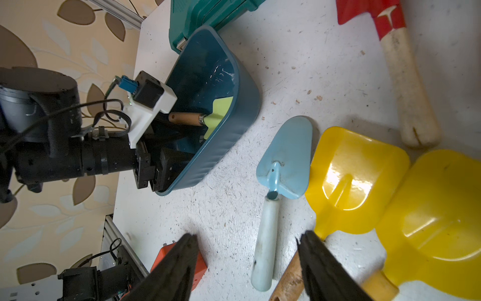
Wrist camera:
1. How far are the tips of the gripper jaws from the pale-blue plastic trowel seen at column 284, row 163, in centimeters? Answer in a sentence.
It's 10.6 cm.
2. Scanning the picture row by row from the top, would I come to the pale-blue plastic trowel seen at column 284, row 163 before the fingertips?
Yes.
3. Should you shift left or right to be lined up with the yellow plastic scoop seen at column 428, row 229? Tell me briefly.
From what I can see, right.
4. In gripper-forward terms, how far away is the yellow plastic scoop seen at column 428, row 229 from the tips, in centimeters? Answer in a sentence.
The yellow plastic scoop seen at column 428, row 229 is 2.4 cm ahead.
